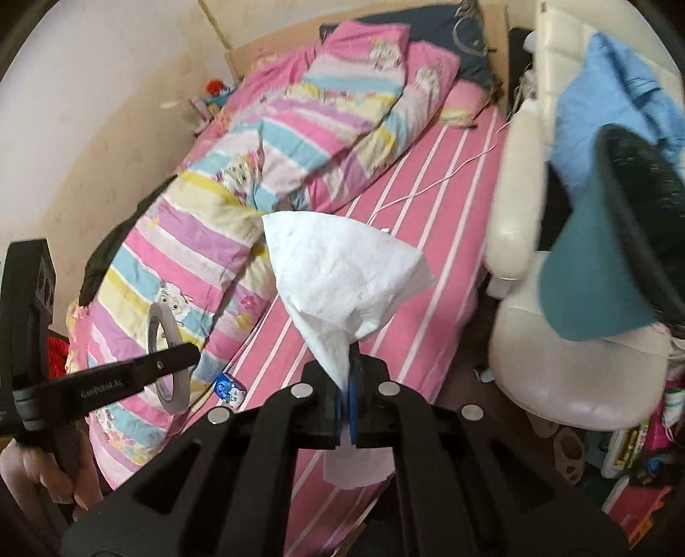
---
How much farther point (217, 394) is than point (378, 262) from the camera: 38.5 cm.
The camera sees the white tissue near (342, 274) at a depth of 10.2 cm.
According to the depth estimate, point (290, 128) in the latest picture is 51.8 cm from the camera.
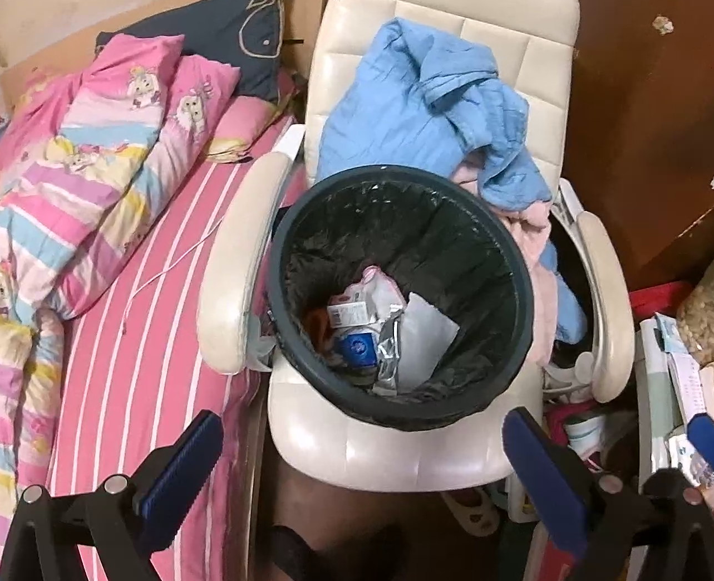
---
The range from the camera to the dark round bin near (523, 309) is 32.2 cm.
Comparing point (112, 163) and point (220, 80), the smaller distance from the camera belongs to point (112, 163).
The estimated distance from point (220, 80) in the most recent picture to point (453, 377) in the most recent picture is 78.7 cm.
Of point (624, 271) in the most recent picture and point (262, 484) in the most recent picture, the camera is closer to point (624, 271) in the most recent picture.
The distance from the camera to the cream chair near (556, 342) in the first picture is 34.9 cm.
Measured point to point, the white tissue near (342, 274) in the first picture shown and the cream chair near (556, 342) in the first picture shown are 47.5 cm apart.
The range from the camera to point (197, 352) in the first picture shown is 16.5 cm.
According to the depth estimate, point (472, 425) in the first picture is 6.1 cm from the camera.
